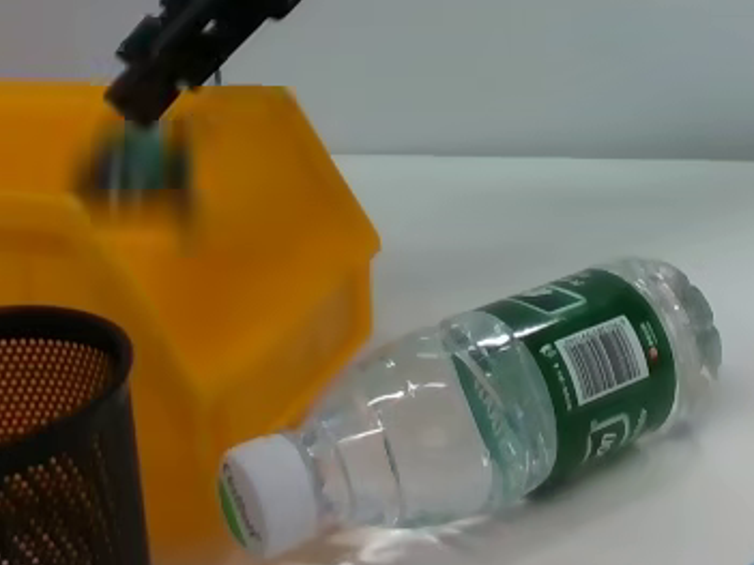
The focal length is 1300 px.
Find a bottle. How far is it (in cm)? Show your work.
Position in the image: (484, 409)
Endpoints: (434, 327), (503, 505)
Size in pixels = √((503 − 434)² + (505 − 327)²) = 191 px
Real size ≈ 5.8 cm
Depth = focal length × real size ÷ size in pixels = 1300 × 5.8 ÷ 191 = 39.5 cm
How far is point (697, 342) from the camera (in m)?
0.45
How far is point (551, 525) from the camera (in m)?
0.41
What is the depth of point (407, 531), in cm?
41.4
